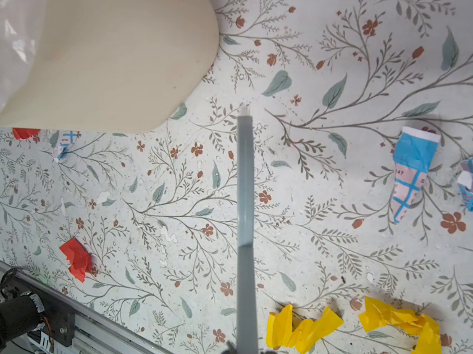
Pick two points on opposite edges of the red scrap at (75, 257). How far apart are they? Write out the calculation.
Actual size ≈ 6.1 cm
Edge pixels: (65, 243), (87, 272)
Apparent size = √((87 - 65)² + (272 - 243)²) = 36 px
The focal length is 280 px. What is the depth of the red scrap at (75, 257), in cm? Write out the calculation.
Distance = focal length · actual size / apparent size = 280 · 6.1 / 36 = 47.4 cm
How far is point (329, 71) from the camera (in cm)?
27.8
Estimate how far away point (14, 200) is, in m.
0.533
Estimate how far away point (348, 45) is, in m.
0.269
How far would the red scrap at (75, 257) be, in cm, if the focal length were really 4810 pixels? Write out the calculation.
Distance = focal length · actual size / apparent size = 4810 · 6.1 / 36 = 815.0 cm
